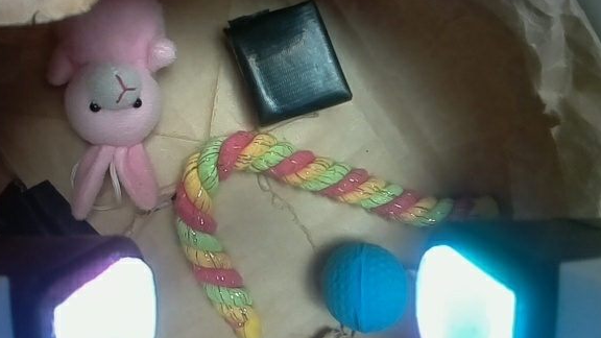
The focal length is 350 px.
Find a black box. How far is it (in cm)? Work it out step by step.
Position in the image: (288, 59)
Edges: (267, 11), (307, 113)
Apparent size = sqrt((307 - 267)^2 + (113 - 11)^2) = 110 px
Actual size: about 4.8 cm
Distance = focal length * actual size / apparent size = 350 * 4.8 / 110 = 15.3 cm
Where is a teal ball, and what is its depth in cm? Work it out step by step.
Position in the image: (367, 287)
Edges: (365, 243), (365, 333)
Apparent size = 333 - 243 = 90 px
Actual size: about 4.1 cm
Distance = focal length * actual size / apparent size = 350 * 4.1 / 90 = 15.9 cm
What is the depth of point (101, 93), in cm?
12.4
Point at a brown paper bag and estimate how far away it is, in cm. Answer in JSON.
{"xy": [453, 89], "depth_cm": 15.9}
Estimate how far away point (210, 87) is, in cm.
16.7
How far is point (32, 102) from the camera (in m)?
0.151
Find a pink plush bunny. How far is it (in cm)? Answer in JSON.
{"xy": [114, 100], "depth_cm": 12.6}
